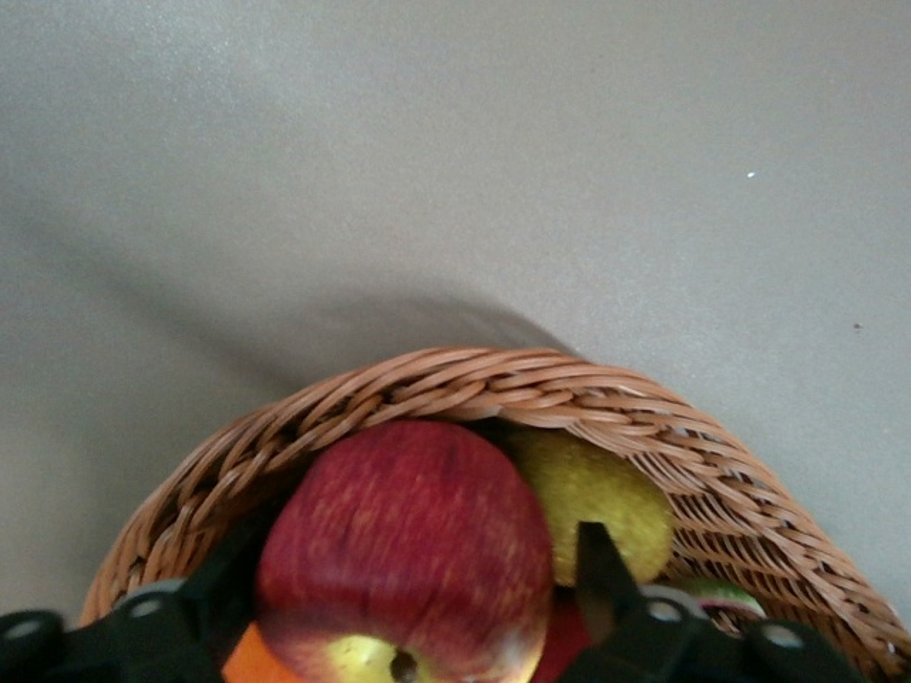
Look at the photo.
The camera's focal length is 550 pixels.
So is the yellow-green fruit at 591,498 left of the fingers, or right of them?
Right
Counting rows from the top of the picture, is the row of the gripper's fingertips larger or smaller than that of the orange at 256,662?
Smaller
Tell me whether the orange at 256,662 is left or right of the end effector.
Left
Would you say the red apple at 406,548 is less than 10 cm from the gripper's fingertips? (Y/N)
Y
